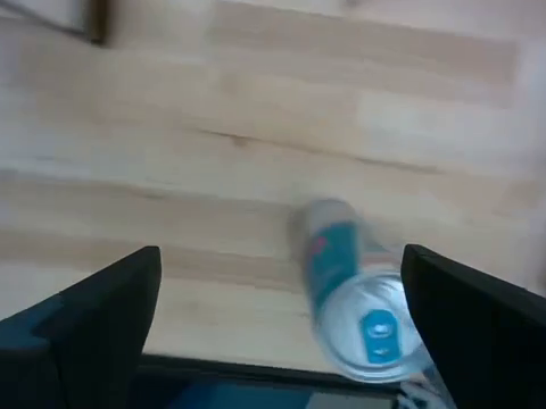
The direct distance between the teal can seen at (363, 307) and the surface at (189, 335) works out to 19.2 centimetres.
The direct distance between the surface at (416, 301) and the surface at (32, 24) works out to 29.0 centimetres.
The direct distance between the surface at (269, 274) and the surface at (468, 89) works out to 19.8 centimetres.
The direct distance between the surface at (35, 105) and the surface at (65, 361) works out to 25.8 centimetres.
The distance from the camera to the teal can seen at (363, 307) is 15.8 centimetres.
Depth-wise, the surface at (35, 105) exceeds the surface at (416, 301) by 15.7 centimetres.
The surface at (65, 361) lies at roughly 6.0 centimetres from the camera.
The surface at (189, 335) lies at roughly 30.3 centimetres from the camera.
